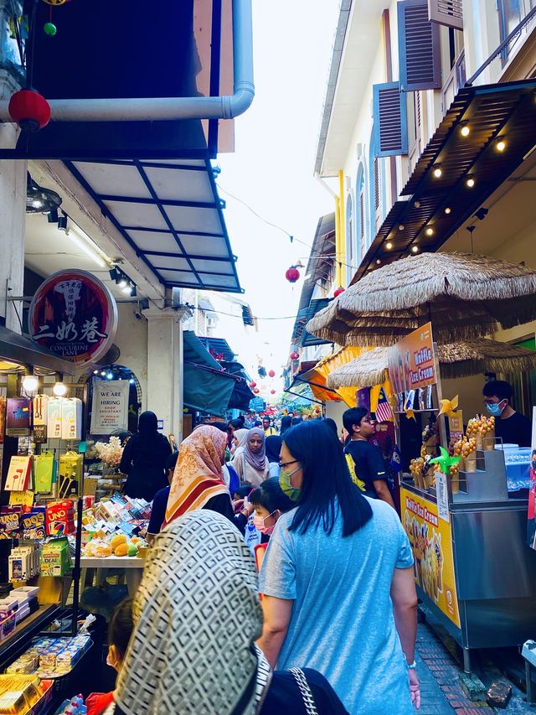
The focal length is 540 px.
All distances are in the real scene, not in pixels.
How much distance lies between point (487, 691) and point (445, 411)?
221 centimetres

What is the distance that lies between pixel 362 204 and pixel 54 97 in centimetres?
1124

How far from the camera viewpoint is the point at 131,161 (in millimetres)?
6602

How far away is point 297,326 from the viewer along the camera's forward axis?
26.6 meters

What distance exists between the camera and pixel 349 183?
55.6ft

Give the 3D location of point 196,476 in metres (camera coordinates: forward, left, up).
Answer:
(4.06, 0.54, -0.90)

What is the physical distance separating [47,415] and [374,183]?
10822 millimetres

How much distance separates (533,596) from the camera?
4.29 m

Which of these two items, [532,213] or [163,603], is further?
[532,213]

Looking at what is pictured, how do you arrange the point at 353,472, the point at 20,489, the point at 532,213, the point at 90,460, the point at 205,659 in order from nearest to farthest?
the point at 205,659
the point at 20,489
the point at 353,472
the point at 532,213
the point at 90,460

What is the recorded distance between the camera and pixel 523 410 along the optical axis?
8828 millimetres

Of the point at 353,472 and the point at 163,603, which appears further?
the point at 353,472

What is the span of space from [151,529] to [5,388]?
165cm

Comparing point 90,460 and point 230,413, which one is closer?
point 90,460

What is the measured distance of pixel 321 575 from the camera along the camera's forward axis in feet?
6.35

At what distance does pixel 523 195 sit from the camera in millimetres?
6820

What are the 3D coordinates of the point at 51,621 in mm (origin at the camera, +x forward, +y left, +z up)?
(4113, 1662, -2025)

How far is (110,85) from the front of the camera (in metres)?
4.65

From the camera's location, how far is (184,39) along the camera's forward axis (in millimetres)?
4852

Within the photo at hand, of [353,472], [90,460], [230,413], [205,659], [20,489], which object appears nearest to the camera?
[205,659]

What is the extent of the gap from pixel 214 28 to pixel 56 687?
517 centimetres

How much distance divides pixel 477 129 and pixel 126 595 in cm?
573

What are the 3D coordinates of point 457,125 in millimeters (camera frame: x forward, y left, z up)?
(4621, -1636, 2001)
